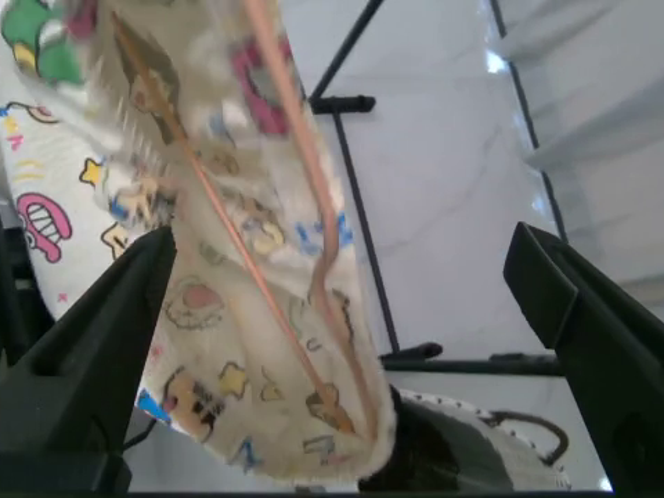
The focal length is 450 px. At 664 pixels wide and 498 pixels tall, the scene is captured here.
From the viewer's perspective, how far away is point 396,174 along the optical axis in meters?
1.303

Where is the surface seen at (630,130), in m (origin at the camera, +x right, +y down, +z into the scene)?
(0.819, -0.326, 1.266)

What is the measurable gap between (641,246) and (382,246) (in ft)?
2.410

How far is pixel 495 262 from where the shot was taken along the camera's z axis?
4.495 ft

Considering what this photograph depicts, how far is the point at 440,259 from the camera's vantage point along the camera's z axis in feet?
4.255

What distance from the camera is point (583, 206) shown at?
142.1 cm

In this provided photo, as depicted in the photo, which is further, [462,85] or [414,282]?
[462,85]

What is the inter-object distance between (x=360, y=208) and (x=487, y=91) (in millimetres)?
661

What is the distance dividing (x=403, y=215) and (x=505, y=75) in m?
0.683

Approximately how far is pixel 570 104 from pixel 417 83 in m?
0.479

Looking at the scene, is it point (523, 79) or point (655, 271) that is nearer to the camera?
point (655, 271)

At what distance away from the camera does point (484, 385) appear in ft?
4.126

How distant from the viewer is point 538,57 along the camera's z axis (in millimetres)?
1482

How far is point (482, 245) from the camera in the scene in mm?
1363

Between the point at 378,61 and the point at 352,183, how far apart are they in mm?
423

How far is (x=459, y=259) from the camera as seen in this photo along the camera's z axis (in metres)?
1.322

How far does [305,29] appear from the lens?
51.19 inches

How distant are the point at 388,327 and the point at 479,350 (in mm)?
294

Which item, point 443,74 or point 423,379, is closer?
point 423,379

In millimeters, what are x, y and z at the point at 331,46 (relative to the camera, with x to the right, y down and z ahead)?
(-5, -599, 1320)

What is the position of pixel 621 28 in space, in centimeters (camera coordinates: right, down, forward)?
(78.9, -60.3, 125.1)
